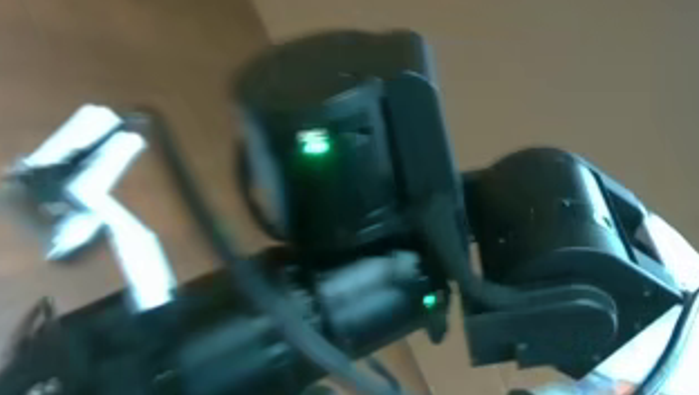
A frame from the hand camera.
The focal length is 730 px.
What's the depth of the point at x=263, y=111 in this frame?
Around 9.1 inches.
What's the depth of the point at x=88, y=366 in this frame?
Around 10.0 inches.
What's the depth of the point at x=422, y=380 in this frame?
Around 41.3 inches.
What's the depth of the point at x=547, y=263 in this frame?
Around 9.9 inches.
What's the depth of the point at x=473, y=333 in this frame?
Around 10.3 inches.
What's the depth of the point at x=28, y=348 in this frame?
Around 10.4 inches.
